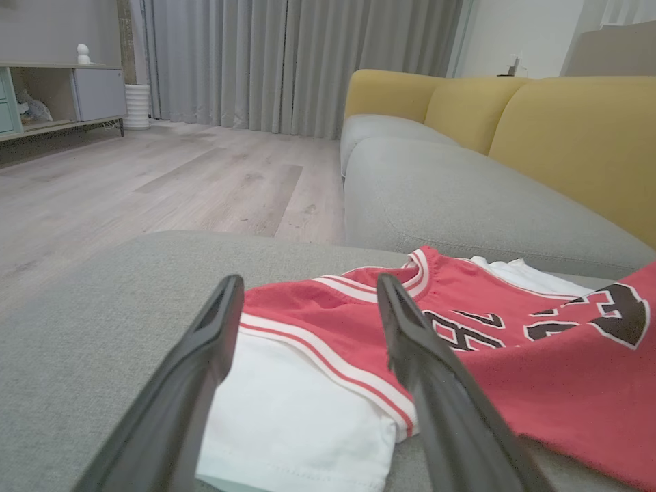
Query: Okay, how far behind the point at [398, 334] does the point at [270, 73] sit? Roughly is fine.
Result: about 322 cm
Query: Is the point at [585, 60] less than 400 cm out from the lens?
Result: yes
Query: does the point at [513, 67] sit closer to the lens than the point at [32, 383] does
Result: no
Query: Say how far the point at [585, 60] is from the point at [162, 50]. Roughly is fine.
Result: about 341 cm
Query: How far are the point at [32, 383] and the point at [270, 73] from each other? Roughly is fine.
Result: about 362 cm
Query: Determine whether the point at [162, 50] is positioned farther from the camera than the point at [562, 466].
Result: yes
